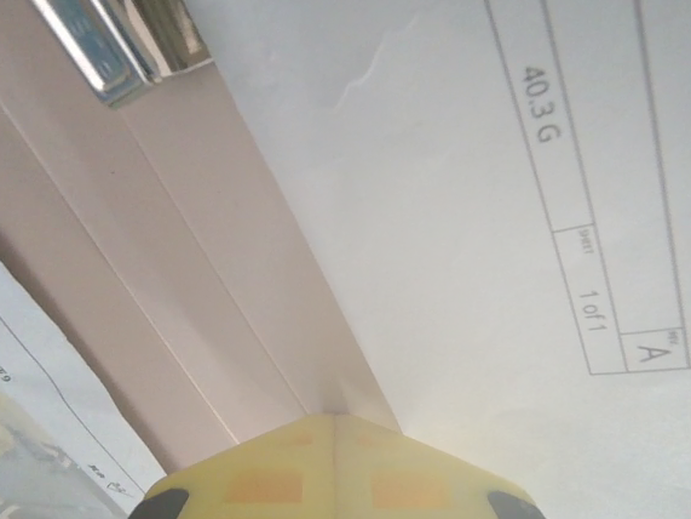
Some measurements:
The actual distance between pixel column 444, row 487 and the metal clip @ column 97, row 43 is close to 7.3 cm.
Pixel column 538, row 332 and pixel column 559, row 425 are 2.0 cm apart.
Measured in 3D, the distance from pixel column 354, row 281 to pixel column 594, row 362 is 3.7 cm.
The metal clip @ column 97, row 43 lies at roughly 5.6 cm from the camera.
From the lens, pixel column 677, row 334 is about 6.3 cm away.
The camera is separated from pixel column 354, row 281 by 7.4 cm.
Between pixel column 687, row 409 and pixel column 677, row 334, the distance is 1.4 cm.
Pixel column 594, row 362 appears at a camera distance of 6.9 cm.
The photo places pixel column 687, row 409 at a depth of 6.9 cm.
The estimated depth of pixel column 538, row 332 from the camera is 6.9 cm.
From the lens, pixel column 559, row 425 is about 7.8 cm away.
